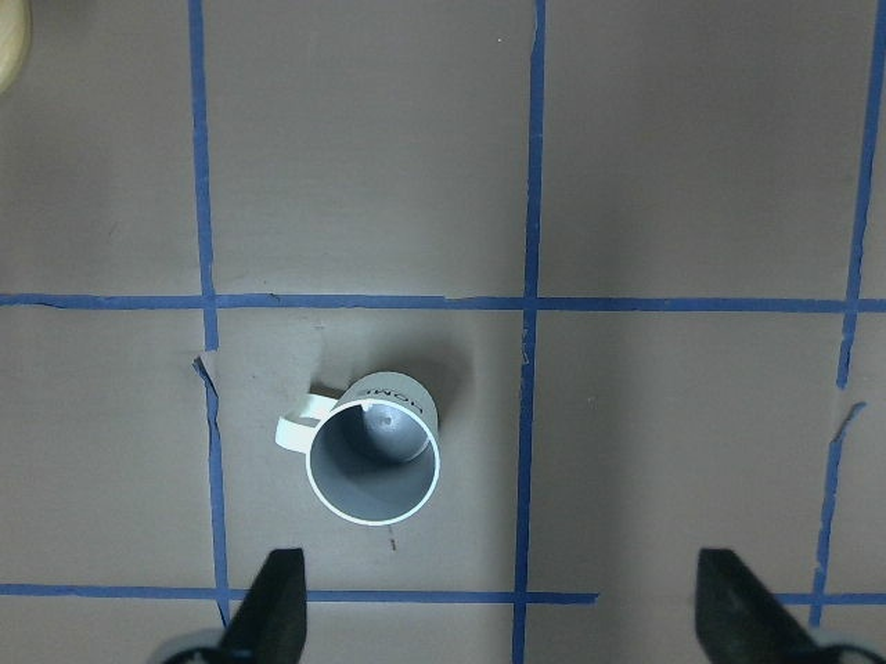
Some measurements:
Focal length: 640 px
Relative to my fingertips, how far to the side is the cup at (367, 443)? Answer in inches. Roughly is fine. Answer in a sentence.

The arm's lateral step to align the jaws with the cup at (367, 443) is 3 inches left.

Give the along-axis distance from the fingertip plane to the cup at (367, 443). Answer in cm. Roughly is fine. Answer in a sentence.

In the gripper's forward direction, the gap from the tips to the cup at (367, 443) measures 33 centimeters.

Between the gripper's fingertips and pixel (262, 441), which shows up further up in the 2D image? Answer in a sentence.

In the 2D image, pixel (262, 441) appears further up.

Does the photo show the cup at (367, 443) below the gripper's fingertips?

No.

